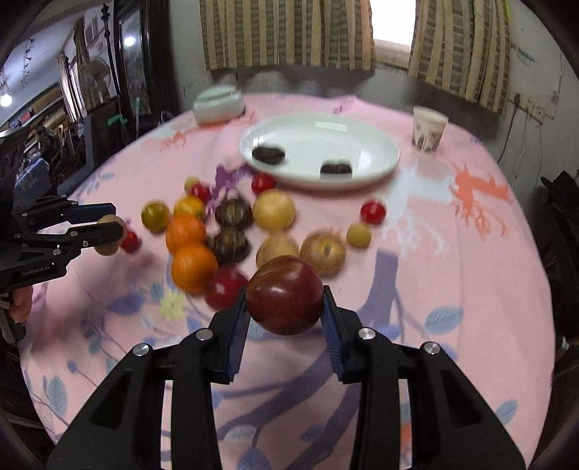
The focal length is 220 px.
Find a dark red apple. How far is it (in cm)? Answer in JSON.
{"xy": [285, 295], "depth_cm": 9.4}
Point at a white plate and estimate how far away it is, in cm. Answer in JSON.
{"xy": [376, 145], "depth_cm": 34.4}
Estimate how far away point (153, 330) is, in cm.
16.6
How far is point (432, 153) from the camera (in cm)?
34.0
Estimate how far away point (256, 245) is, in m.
0.230
